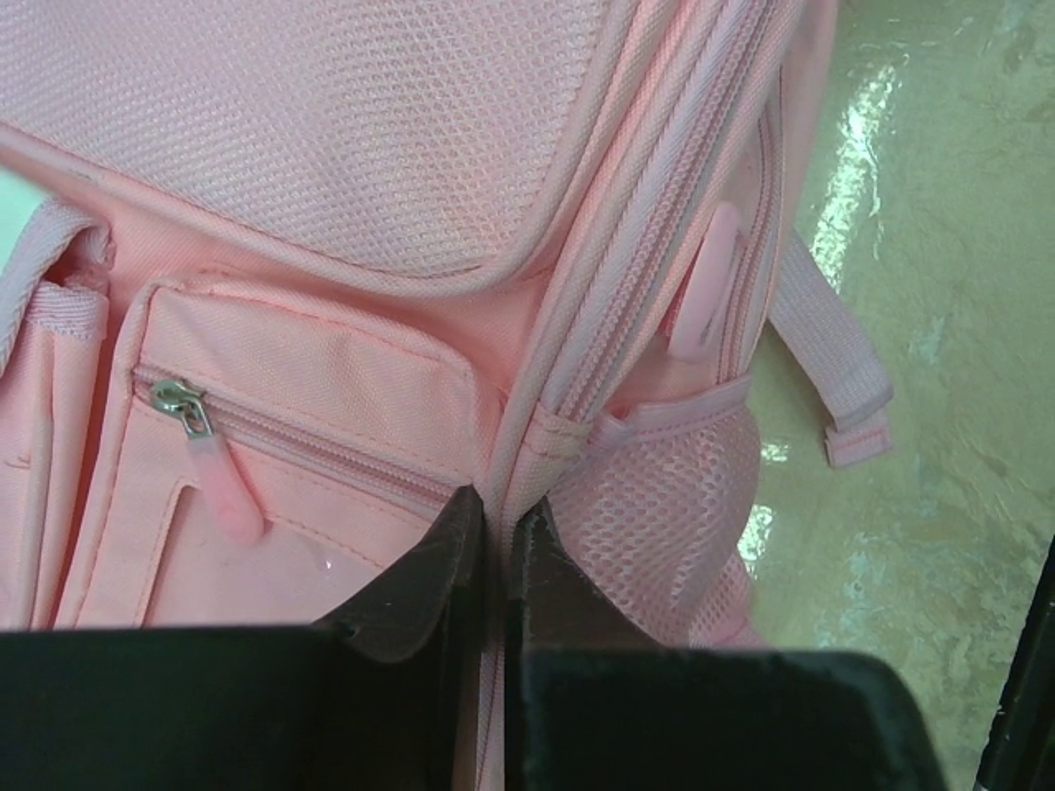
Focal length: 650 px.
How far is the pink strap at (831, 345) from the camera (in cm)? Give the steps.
Real size ~ 2.7 cm
Endpoints: (796, 360), (863, 332)
Apparent size = sqrt((863 - 796)**2 + (360 - 332)**2) = 73 px
Depth = focal length * real size / apparent size = 650 * 2.7 / 73 = 24.0 cm
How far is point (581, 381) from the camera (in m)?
0.12
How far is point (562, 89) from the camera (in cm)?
11.5
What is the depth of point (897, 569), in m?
0.28
